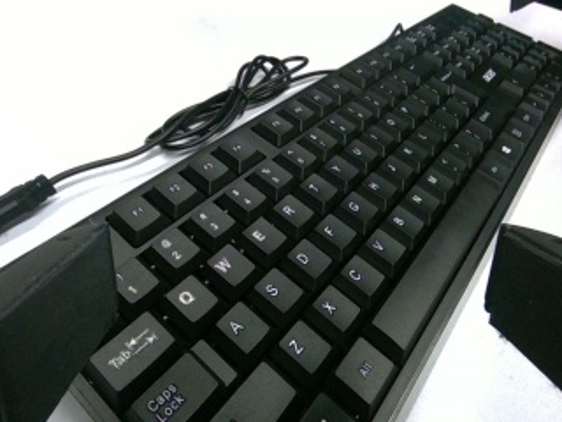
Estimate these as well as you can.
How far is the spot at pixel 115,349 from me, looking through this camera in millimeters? 113 mm
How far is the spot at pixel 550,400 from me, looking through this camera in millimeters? 148 mm
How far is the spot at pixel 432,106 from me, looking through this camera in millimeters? 241 mm
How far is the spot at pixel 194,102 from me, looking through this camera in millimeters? 232 mm
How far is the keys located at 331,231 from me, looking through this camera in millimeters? 159 mm
